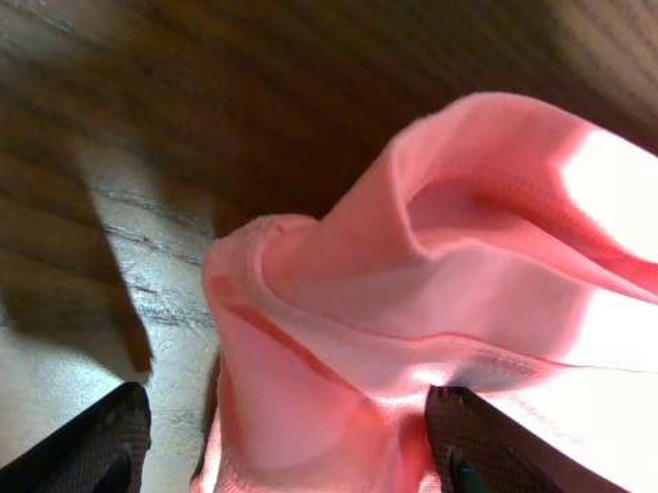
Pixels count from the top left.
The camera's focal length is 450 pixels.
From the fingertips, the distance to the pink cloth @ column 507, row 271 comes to 2.2 in.
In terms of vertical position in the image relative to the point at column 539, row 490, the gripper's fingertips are further up.
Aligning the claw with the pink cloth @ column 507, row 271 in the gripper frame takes 1.9 in to the right and 1.0 in up.
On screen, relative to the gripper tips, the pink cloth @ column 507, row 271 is higher.
